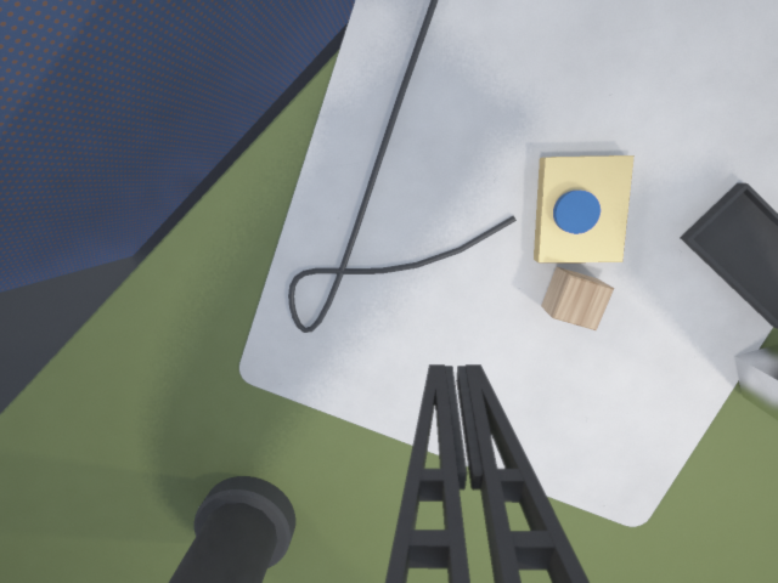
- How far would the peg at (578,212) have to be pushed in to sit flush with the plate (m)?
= 0.008
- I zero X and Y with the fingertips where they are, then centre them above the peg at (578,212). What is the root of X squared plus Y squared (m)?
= 0.106
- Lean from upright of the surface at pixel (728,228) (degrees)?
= 90
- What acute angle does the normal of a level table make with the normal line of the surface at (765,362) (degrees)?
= 90
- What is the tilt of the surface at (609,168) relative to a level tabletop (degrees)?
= 0
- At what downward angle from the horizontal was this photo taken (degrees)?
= 75
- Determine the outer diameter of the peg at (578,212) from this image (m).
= 0.031
